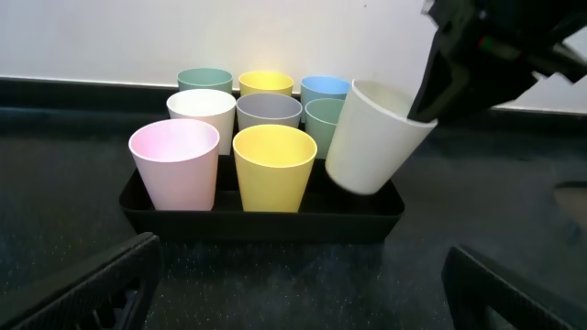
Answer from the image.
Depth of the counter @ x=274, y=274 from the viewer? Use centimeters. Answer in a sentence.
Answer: The camera is separated from the counter @ x=274, y=274 by 25.7 centimeters.
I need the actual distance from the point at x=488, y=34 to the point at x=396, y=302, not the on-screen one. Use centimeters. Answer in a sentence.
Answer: The point at x=396, y=302 lies at a distance from the point at x=488, y=34 of about 20.5 centimeters.
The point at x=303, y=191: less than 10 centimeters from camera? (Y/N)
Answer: N
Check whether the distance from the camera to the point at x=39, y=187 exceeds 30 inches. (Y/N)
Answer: N
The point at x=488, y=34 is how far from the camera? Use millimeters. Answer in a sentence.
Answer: In this image, the depth of the point at x=488, y=34 is roughly 159 millimeters.
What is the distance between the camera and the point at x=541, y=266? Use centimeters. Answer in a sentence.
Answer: Looking through the camera, the point at x=541, y=266 is about 29.1 centimeters away.
